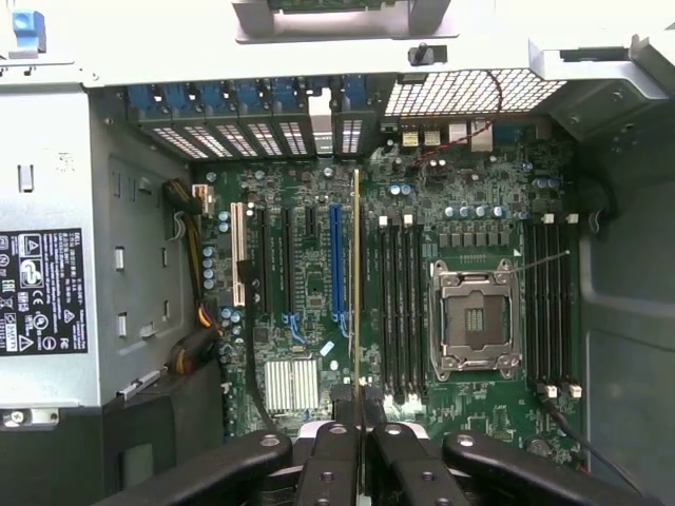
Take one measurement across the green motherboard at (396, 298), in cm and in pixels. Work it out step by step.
True size ~ 30.8 cm
Edges: (218, 306), (577, 291)
Apparent size = sqrt((577 - 218)**2 + (306 - 291)**2) = 359 px
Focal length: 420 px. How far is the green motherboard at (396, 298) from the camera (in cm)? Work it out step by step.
Distance = focal length * true size / apparent size = 420 * 30.8 / 359 = 36.0 cm
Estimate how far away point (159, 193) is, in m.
0.294
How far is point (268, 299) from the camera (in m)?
0.352
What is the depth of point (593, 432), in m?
0.346
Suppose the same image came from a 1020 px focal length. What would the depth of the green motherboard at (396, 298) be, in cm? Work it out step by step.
Distance = focal length * true size / apparent size = 1020 * 30.8 / 359 = 87.5 cm
